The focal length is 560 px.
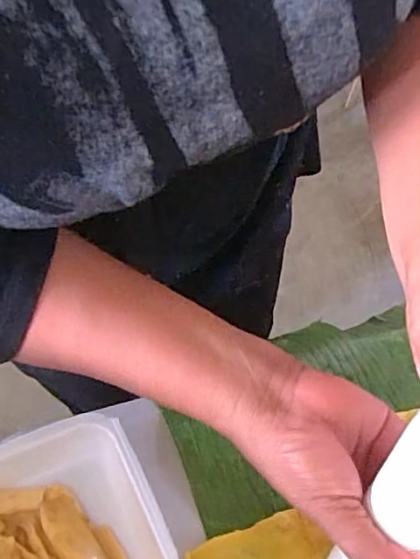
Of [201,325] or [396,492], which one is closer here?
[396,492]

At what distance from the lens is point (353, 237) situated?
1.485m

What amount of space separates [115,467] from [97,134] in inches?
8.88

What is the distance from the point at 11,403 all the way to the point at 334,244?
891 mm

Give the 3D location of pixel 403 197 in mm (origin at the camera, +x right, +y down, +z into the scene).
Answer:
(98, -39, 292)

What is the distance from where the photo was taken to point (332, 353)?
0.429 meters

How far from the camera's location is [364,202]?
1.531 metres

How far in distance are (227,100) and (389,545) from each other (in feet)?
0.666

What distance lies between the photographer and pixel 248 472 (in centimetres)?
36.3

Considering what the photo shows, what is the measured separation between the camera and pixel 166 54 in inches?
8.01

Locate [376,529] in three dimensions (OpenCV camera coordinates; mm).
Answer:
(78, 117, 243)

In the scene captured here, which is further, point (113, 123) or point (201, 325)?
point (201, 325)

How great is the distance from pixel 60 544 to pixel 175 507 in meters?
0.076

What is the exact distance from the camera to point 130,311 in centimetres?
29.0

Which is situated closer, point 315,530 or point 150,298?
point 150,298

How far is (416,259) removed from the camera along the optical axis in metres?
0.267

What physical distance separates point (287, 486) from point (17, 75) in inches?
8.00

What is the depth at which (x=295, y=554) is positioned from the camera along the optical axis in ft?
1.076

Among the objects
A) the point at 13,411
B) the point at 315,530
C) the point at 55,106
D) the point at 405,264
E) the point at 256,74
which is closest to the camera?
the point at 55,106

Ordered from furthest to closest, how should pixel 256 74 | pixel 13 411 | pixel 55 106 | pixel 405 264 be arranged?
pixel 13 411 → pixel 405 264 → pixel 256 74 → pixel 55 106

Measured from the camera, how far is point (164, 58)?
8.03 inches

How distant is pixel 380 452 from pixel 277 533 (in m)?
0.096

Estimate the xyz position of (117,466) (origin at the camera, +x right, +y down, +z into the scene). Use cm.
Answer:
(-6.1, 12.4, 35.3)
